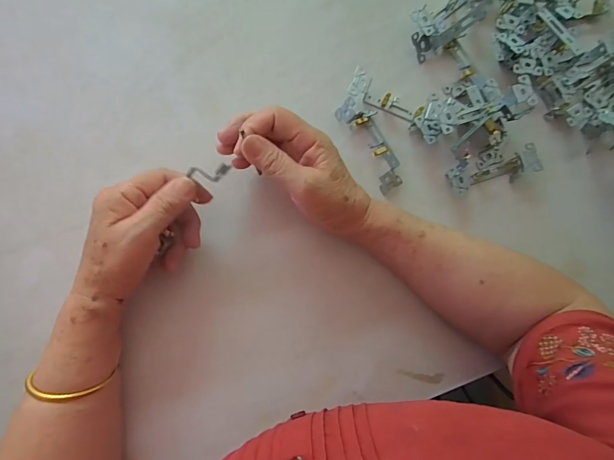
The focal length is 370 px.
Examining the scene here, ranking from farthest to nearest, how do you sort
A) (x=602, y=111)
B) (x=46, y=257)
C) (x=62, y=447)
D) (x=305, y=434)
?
(x=602, y=111)
(x=46, y=257)
(x=62, y=447)
(x=305, y=434)

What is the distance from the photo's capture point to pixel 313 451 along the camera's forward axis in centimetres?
24.6

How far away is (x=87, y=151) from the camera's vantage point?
38.8 cm

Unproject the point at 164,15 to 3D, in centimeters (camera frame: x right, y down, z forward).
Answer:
(-15.4, -23.3, 40.7)

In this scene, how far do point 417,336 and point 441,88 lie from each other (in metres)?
0.280

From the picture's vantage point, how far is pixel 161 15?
0.407 m

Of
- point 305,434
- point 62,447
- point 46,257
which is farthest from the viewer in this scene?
point 46,257

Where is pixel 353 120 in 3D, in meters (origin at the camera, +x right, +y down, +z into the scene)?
(0.050, -0.118, 0.401)

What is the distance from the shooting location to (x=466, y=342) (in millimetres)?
384

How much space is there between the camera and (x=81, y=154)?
387 mm

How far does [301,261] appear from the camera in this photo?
384mm

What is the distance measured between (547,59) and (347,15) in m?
0.230

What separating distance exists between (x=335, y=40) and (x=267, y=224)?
0.223 meters

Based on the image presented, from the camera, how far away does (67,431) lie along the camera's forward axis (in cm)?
30.2

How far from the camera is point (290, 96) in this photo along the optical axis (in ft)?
1.335

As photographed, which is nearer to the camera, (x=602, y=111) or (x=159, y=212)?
(x=159, y=212)

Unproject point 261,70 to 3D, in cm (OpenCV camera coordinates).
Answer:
(-5.0, -17.6, 41.0)

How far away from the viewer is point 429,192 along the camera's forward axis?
1.348 feet

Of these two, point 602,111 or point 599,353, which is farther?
point 602,111

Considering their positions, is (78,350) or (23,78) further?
(23,78)

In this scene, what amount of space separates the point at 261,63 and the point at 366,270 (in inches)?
9.93

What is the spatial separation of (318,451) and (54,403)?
216 millimetres

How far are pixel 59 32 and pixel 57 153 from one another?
13.1 centimetres
